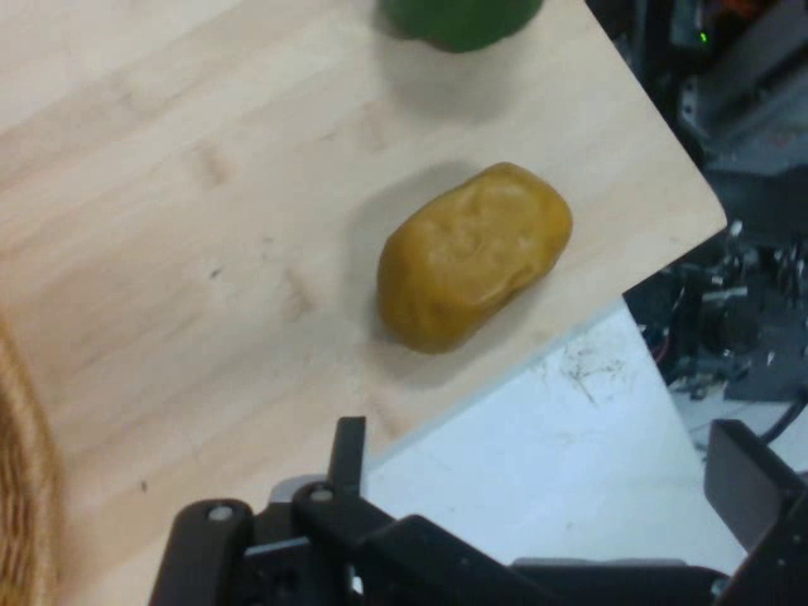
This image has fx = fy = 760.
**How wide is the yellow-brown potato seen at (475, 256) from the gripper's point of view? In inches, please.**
The real width of the yellow-brown potato seen at (475, 256) is roughly 2.1 in.

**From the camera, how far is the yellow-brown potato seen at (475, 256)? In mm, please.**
Seen from the camera, the yellow-brown potato seen at (475, 256) lies at a depth of 307 mm.

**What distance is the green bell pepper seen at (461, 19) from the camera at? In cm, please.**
The green bell pepper seen at (461, 19) lies at roughly 33.4 cm from the camera.

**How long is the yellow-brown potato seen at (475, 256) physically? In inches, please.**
The span of the yellow-brown potato seen at (475, 256) along its longest direction is 3.6 in.

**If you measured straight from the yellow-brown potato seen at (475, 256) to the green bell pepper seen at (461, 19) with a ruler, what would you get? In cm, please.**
The vector from the yellow-brown potato seen at (475, 256) to the green bell pepper seen at (461, 19) has a length of 10.8 cm.

